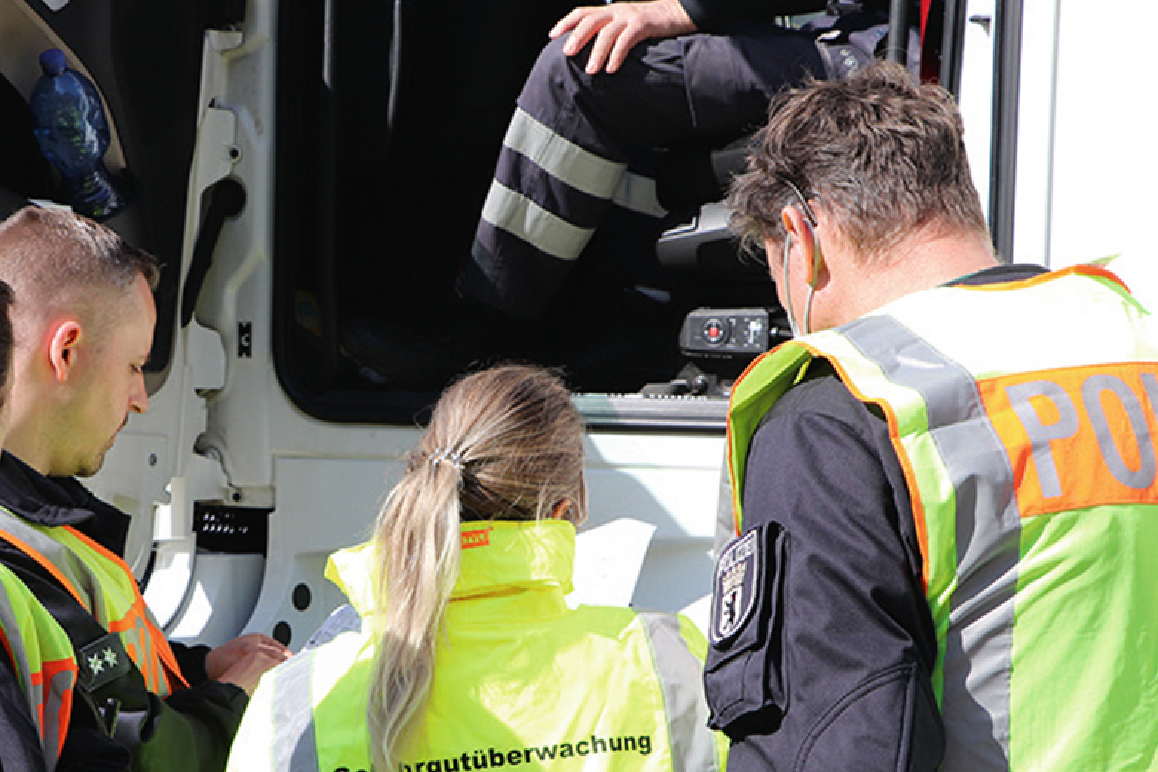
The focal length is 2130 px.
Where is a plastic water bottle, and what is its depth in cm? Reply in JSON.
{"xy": [74, 135], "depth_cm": 333.2}
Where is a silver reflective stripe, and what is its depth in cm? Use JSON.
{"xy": [973, 566], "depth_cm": 195.7}
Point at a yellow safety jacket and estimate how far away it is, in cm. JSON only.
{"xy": [1068, 636], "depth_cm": 195.7}
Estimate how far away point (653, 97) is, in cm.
340.3
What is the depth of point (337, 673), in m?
2.415
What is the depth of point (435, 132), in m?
3.873
